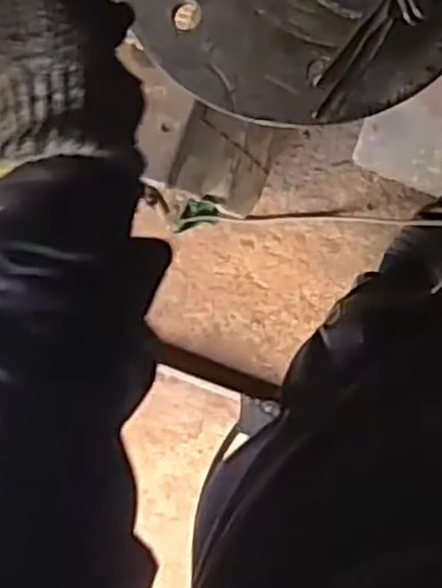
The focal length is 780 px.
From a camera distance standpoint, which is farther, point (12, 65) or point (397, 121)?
point (397, 121)

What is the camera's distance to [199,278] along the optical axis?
135.0 cm

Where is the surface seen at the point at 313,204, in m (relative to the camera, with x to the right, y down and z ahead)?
(0.156, -0.151, 1.325)

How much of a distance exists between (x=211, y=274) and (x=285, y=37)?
901 mm

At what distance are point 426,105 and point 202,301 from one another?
0.514 m

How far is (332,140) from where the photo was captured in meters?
1.286

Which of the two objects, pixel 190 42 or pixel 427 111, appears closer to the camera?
pixel 190 42

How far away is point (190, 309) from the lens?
4.442ft

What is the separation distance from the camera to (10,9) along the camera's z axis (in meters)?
0.336

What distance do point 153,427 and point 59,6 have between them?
1115 mm

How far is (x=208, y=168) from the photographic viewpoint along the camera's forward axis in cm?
95.0

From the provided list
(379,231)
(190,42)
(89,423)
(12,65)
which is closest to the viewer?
(12,65)

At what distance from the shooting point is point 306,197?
4.344ft

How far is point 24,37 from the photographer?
0.331 metres

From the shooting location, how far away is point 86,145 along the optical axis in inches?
13.32

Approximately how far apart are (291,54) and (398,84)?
67 mm

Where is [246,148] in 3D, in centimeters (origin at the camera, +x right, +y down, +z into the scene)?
(3.3, -19.8, 105.5)

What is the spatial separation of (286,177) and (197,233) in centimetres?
17.7

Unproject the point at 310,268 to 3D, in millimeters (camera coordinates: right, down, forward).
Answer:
(150, -44, 1322)

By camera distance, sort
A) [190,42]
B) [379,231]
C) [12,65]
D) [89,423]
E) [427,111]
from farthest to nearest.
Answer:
[379,231]
[427,111]
[190,42]
[89,423]
[12,65]

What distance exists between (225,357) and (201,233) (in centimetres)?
20.8

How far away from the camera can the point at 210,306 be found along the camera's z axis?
135.3cm

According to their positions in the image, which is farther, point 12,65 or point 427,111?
point 427,111
